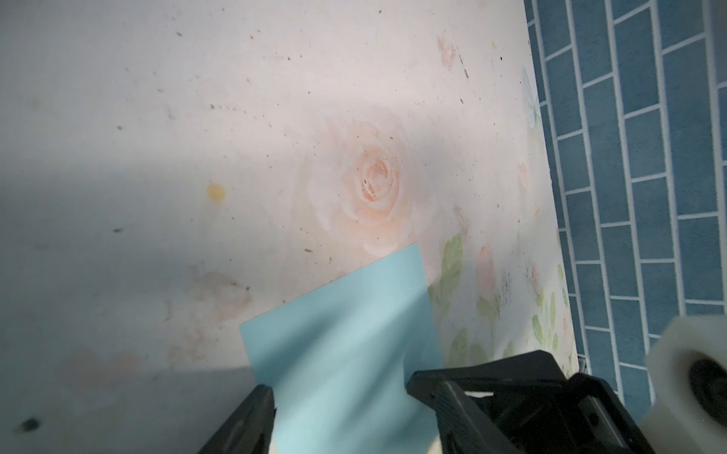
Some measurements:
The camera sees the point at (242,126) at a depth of 10.0 cm.
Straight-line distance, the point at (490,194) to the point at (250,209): 24.5 cm.
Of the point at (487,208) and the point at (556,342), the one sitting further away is the point at (556,342).
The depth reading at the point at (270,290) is 10.4 cm.
